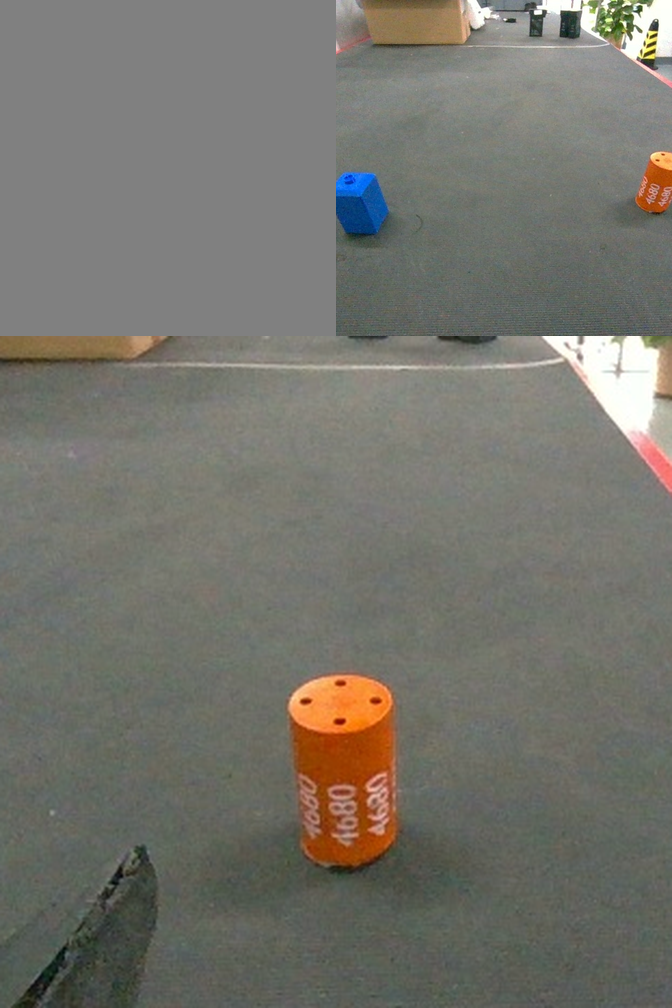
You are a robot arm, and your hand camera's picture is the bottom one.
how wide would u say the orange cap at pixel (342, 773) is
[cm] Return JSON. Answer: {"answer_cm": 4.4}
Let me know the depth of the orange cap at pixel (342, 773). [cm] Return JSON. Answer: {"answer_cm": 36.7}
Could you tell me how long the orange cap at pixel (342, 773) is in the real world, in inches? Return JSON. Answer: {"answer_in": 3.5}
